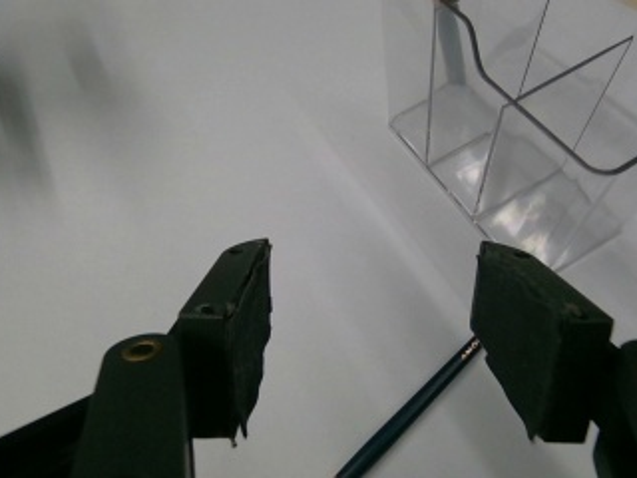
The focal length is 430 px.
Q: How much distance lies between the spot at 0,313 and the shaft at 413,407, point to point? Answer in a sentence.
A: The spot at 0,313 and the shaft at 413,407 sit about 23 cm from each other.
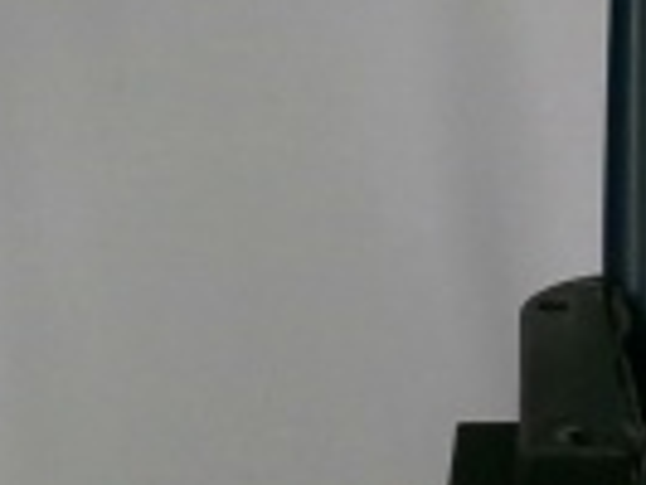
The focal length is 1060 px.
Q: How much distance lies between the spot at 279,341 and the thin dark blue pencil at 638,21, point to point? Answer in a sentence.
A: The spot at 279,341 and the thin dark blue pencil at 638,21 sit about 11 cm from each other.
